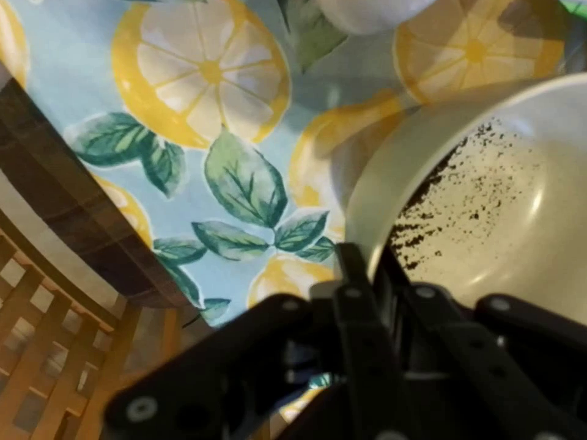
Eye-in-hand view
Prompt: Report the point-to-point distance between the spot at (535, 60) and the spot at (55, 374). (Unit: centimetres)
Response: 60.0 centimeters

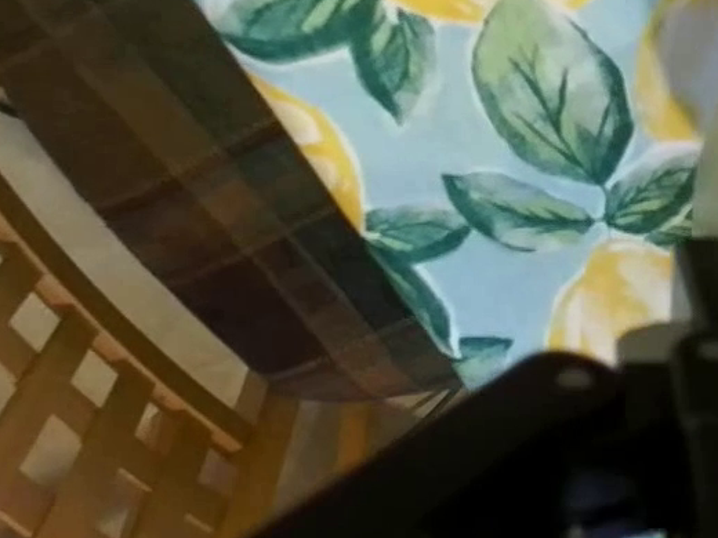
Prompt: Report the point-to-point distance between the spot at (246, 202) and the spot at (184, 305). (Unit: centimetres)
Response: 9.6 centimeters

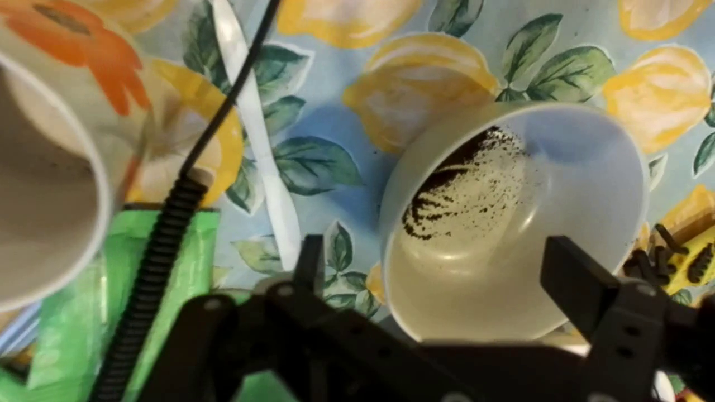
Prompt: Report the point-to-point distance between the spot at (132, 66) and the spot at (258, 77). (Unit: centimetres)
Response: 6.1 centimeters

